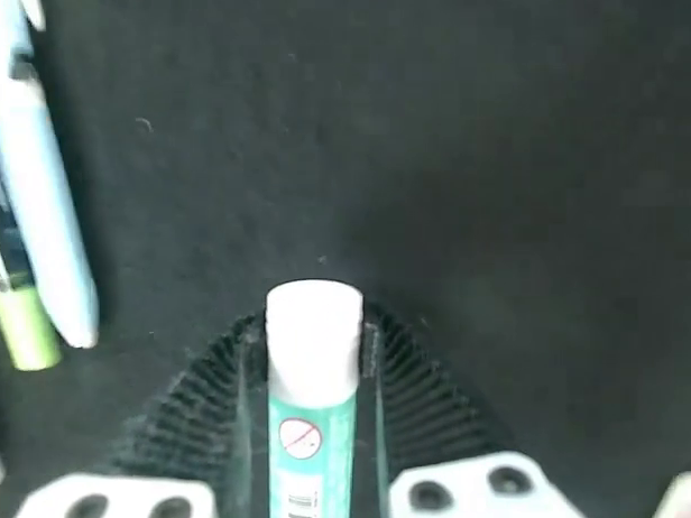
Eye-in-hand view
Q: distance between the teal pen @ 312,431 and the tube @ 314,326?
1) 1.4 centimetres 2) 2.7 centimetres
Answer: 2
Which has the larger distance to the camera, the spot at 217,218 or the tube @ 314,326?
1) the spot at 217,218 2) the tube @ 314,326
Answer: 1
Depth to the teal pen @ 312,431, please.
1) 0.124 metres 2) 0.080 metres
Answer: 1
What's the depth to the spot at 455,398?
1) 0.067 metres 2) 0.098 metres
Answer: 2
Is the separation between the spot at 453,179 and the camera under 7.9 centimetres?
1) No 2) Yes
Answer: 1
